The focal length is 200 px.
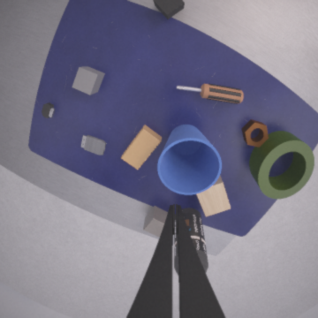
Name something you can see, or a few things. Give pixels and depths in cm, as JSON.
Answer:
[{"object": "nut", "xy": [259, 137], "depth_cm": 30.9}, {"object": "cup", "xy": [188, 161], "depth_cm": 32.1}, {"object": "screwdriver", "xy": [217, 93], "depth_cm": 27.2}, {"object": "block", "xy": [141, 147], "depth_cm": 31.7}, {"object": "plug", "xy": [94, 145], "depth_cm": 33.8}, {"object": "cube", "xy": [87, 79], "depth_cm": 26.6}]

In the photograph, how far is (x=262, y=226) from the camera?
149.2 centimetres

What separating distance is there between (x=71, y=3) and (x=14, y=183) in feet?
5.71

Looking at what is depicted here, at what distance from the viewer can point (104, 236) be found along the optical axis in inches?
64.55

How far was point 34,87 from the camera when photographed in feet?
1.01

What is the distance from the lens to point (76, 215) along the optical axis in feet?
5.12

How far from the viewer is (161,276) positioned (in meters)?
0.08

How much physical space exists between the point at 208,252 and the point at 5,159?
538 mm

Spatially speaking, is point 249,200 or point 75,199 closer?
point 249,200

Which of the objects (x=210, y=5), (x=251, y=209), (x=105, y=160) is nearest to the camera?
(x=210, y=5)

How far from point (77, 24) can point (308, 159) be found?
0.44 meters

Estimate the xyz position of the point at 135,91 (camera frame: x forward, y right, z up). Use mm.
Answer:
(302, -37, 104)

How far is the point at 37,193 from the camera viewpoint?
149.7cm

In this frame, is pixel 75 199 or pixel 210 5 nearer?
pixel 210 5

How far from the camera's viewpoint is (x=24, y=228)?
1.74 m

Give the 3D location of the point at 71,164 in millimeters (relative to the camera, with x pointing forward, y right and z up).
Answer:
(368, -168, -11)

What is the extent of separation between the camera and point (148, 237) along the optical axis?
63.01 inches

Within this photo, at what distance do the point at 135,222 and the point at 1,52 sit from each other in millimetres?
455
